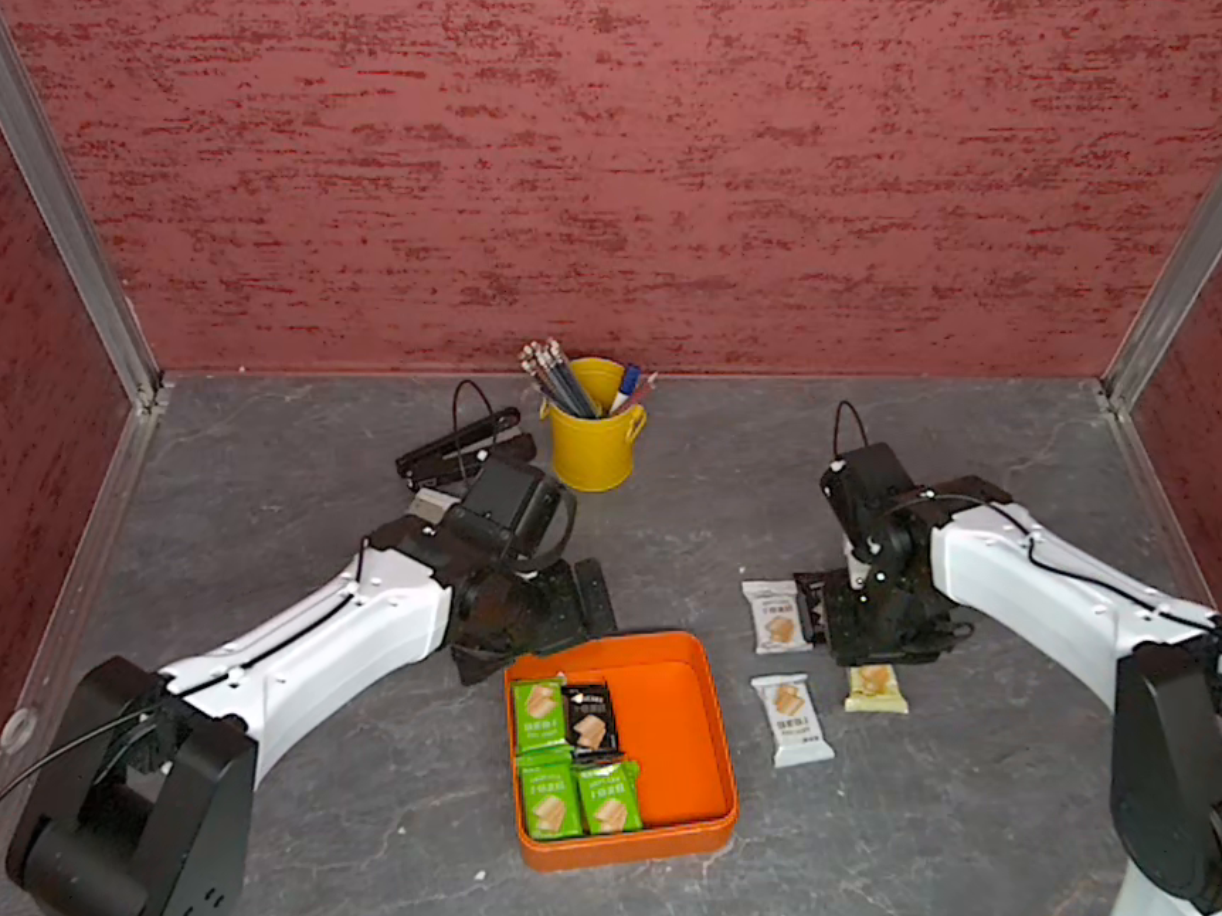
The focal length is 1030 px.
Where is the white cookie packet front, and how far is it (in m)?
(787, 712), 0.948 m
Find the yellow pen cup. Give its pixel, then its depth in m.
(593, 448), 1.093 m
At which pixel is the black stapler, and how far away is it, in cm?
(489, 444), 114.0 cm
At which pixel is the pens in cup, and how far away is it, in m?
(549, 369), 1.019 m
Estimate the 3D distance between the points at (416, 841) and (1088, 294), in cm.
94.0
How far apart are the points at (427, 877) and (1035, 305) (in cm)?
90.9
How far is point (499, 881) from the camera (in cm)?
86.5
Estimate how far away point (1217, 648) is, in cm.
53.2
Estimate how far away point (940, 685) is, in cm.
98.6
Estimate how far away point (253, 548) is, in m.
1.072
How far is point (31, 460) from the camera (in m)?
1.041
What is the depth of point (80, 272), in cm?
111.3
